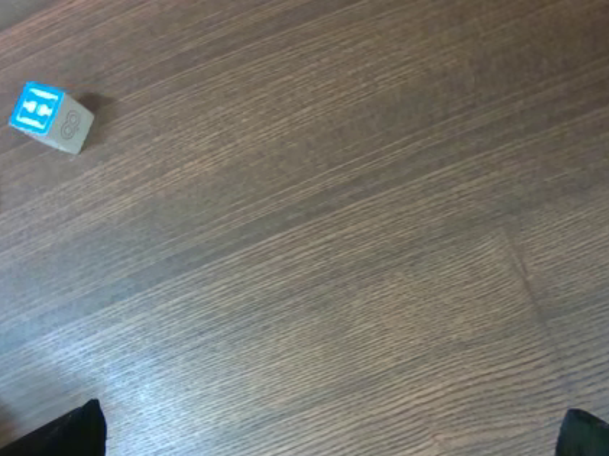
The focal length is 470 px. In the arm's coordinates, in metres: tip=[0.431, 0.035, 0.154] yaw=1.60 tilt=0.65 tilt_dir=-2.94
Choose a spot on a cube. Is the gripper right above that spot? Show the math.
Cube: pixel (51, 116)
Where the gripper would land: (372, 387)
Offset right in the image ~ -0.193 m
Offset up in the image ~ 0.159 m
Image right, in the arm's axes = (cos(yaw), sin(yaw)) = (cos(1.60), sin(1.60)) = (-0.029, 1.000)
Image up, in the arm's axes = (-sin(yaw), cos(yaw)) = (-1.000, -0.029)
Move = offset right * image right + offset up * image up = -0.193 * (-0.029, 1.000) + 0.159 * (-1.000, -0.029) = (-0.153, -0.198) m
Goal = tip + move = (0.431, 0.035) + (-0.153, -0.198) = (0.278, -0.163) m
Distance to move = sqrt((-0.153)**2 + (-0.198)**2) = 0.250 m
Lined up (within 0.02 m)? 0.250 >= 0.02, so no
